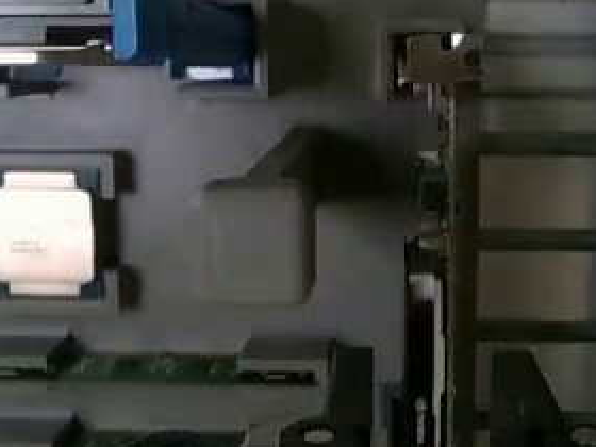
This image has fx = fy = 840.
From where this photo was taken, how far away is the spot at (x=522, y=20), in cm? Looks like 32.3 centimeters.
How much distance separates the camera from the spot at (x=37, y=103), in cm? The camera is 34.5 centimeters from the spot at (x=37, y=103).
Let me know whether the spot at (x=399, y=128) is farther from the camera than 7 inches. Yes
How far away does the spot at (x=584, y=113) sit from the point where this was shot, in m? Somewhere near 0.328 meters.
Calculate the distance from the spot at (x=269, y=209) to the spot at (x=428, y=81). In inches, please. Best guess: 2.0 inches.
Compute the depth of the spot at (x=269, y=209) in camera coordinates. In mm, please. 199 millimeters, roughly.
